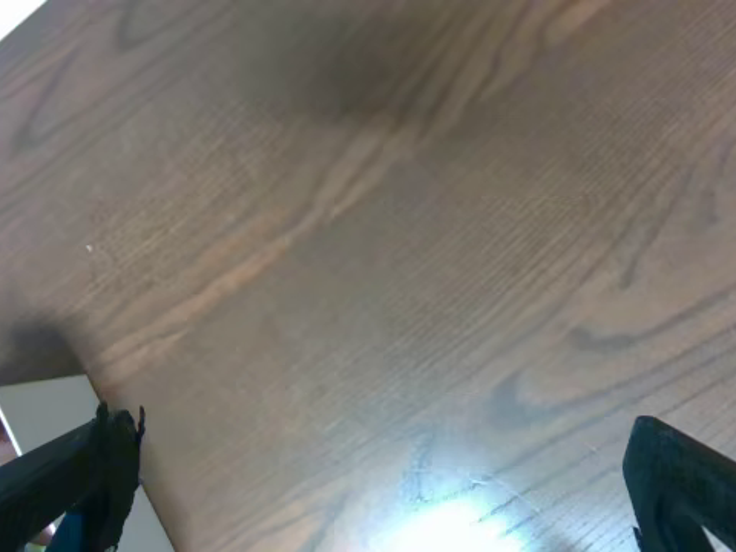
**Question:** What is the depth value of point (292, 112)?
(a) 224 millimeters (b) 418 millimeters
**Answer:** b

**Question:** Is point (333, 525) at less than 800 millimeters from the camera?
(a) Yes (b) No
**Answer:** a

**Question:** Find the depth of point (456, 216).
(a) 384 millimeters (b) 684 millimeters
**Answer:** a

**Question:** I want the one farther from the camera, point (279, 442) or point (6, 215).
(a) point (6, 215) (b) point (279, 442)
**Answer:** a

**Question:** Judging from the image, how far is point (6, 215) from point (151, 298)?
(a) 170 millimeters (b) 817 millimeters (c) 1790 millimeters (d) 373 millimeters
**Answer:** a

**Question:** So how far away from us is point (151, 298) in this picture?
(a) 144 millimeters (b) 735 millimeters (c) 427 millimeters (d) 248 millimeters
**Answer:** c

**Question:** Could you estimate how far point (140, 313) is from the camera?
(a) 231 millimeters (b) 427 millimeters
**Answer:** b

